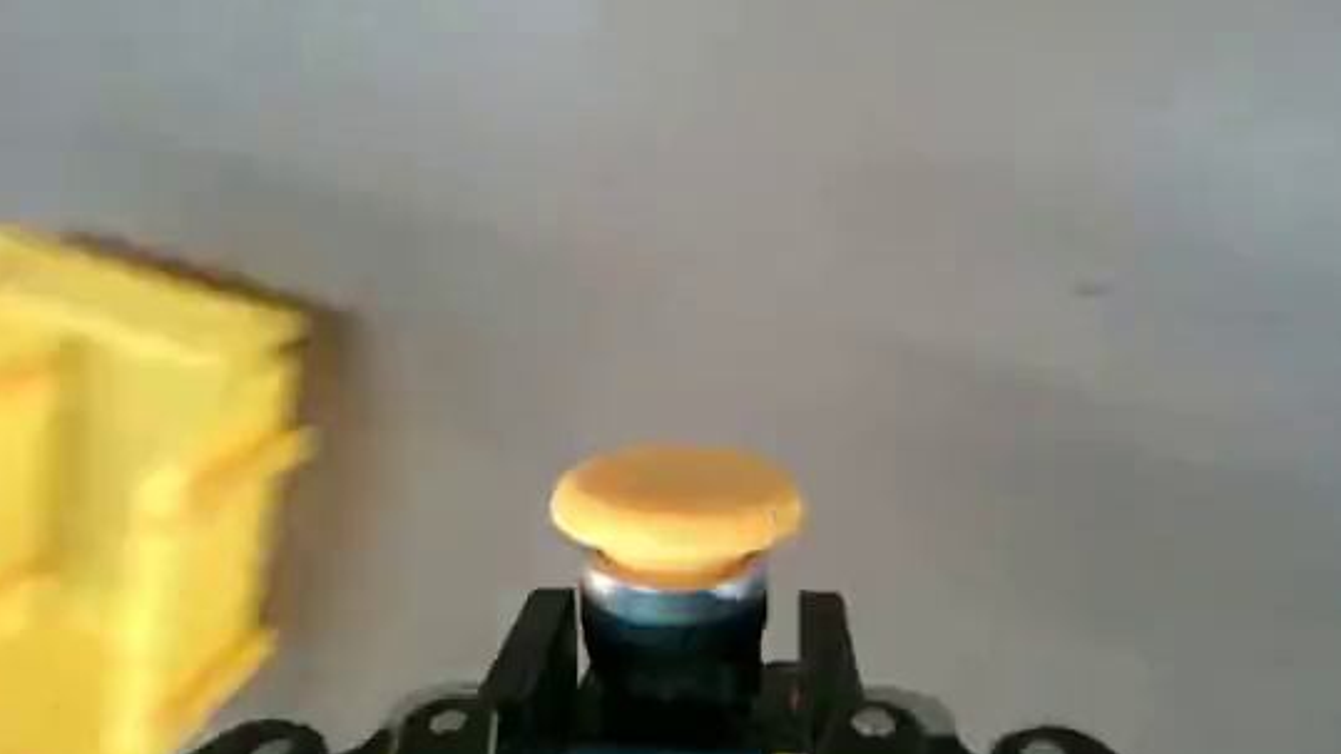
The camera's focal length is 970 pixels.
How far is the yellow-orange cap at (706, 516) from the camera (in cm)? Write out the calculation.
Real size ≈ 3.6 cm
Opposite edges: (553, 516), (802, 516)
Size in the image = 802 - 553 = 249 px
Distance from the camera = focal length · real size / size in the image = 970 · 3.6 / 249 = 14.0 cm
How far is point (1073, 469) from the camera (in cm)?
32.7
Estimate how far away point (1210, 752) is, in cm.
34.7
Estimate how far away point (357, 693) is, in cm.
38.1
